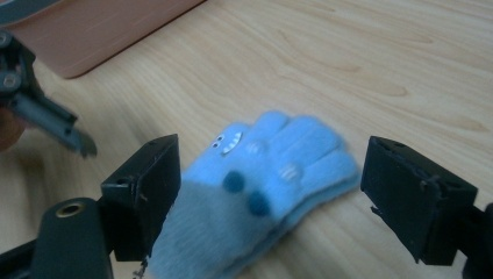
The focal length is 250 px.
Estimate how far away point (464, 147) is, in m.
0.156
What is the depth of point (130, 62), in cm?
28.7
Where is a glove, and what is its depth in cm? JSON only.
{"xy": [273, 186], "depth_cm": 14.9}
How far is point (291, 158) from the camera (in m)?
0.162
